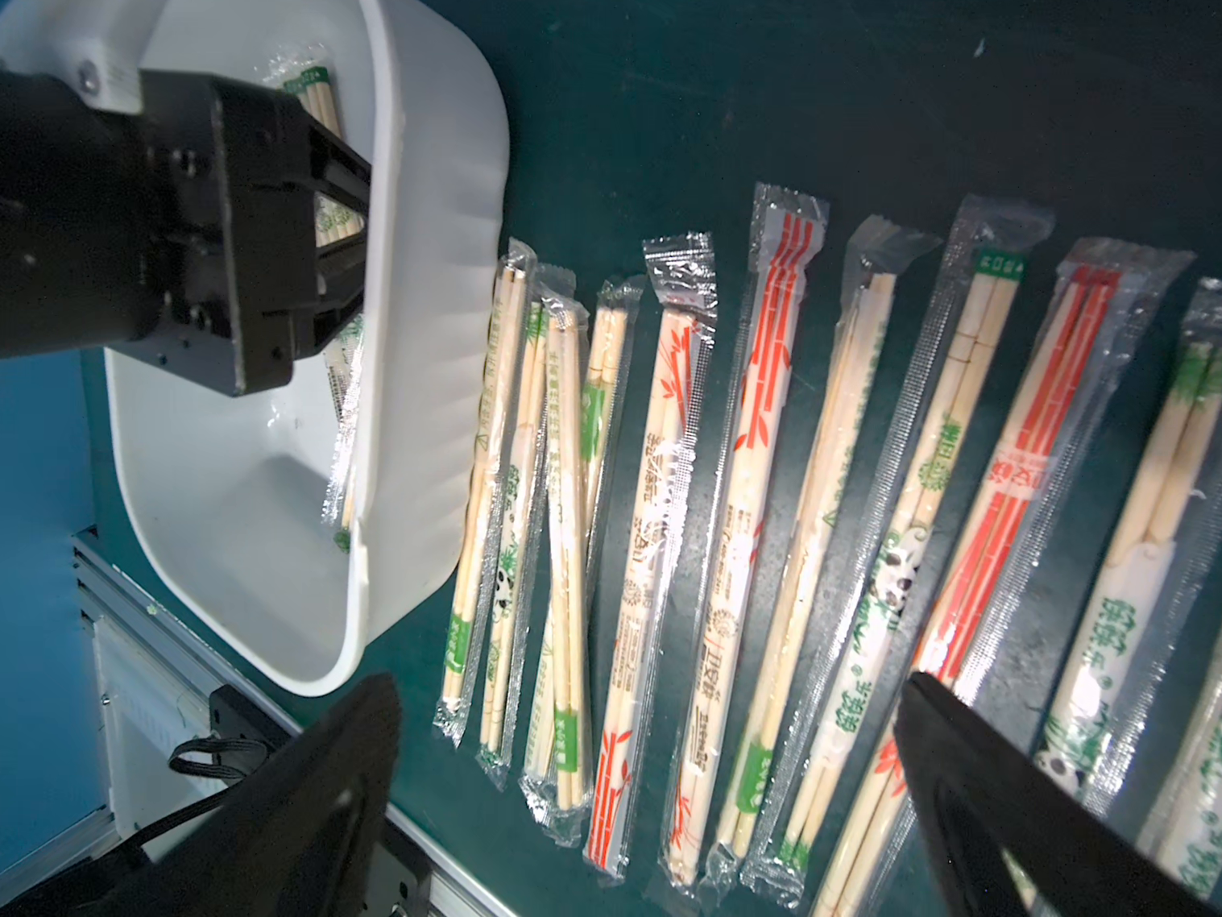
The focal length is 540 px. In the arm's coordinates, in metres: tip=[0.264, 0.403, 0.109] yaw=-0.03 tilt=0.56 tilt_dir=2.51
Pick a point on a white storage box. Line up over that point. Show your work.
White storage box: pixel (220, 465)
Going straight down, the gripper lands at: (768, 535)
Offset right in the picture ≈ -0.262 m
Offset up in the picture ≈ -0.005 m, ignoring height (the point only appears above the landing spot because of the viewpoint)
Picture right, in the arm's axes = (cos(yaw), sin(yaw)) = (cos(-0.03), sin(-0.03)) = (1.000, -0.030)
Picture up, in the arm's axes = (-sin(yaw), cos(yaw)) = (0.030, 1.000)
Move = offset right × picture right + offset up × picture up = -0.262 × (1.000, -0.030) + (-0.005) × (0.030, 1.000) = (-0.262, 0.003) m
Target = tip + move = (0.264, 0.403) + (-0.262, 0.003) = (0.002, 0.406) m
Distance to move = √((-0.262)² + 0.003²) = 0.262 m
Lined up already (within 0.02 m)? 0.262 ≥ 0.02, so no
